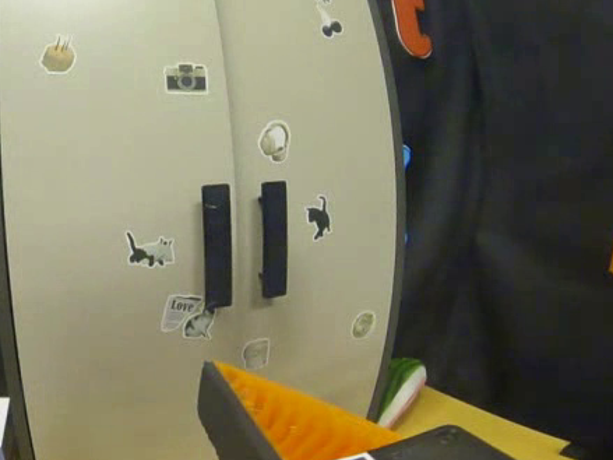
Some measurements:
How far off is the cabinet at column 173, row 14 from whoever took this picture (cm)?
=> About 41 cm.
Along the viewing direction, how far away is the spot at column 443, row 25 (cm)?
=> About 117 cm.
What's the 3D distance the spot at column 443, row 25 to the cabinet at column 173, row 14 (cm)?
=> About 103 cm.
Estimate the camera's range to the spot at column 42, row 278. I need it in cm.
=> About 37 cm.
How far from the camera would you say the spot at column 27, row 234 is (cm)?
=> About 36 cm.
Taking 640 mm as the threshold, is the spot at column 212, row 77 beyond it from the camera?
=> Nope.
